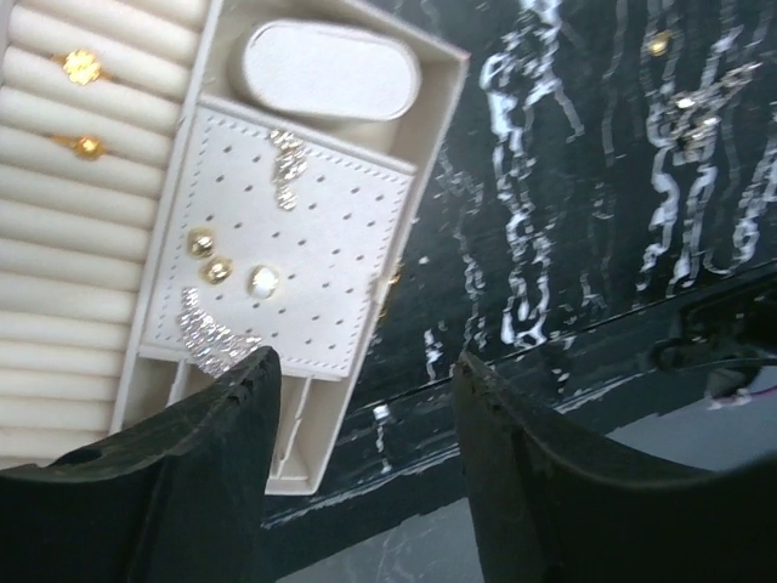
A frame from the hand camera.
> After a horizontal flip of this frame, like a selfie preview, where would the small gold stud seen at (202, 236) appear: right or left?
Right.
> Suppose a robot drags the tiny round stud seen at (216, 270) a little to the left. Relative to the image, is that toward the centre or away from the centre?
Away from the centre.
> If this image were projected onto a see-through screen, is the small gold stud seen at (202, 236) on the left or right for viewers behind the screen?
Right.
> To slide the tiny round stud seen at (216, 270) away from the centre of the photo, which side of it should I push, right or left?
Right.
